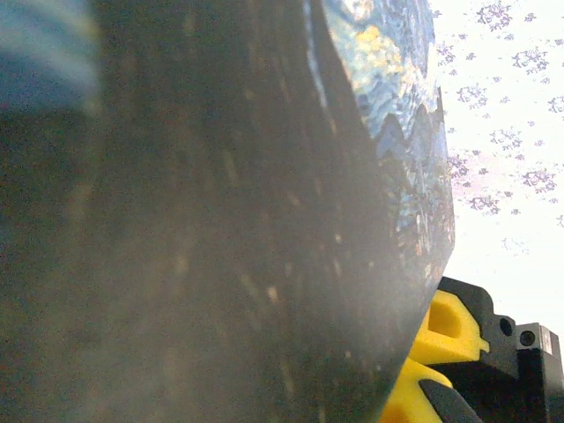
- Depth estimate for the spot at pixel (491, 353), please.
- It's roughly 11.1cm from the lens.
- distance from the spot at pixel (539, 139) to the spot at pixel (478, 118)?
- Close to 9.7cm.
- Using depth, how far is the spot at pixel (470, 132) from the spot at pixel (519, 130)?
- Straight line: 7.1cm.
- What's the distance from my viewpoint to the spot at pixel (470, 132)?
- I'd estimate 57.5cm.
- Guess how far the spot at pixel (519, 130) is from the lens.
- 54.7cm, roughly.
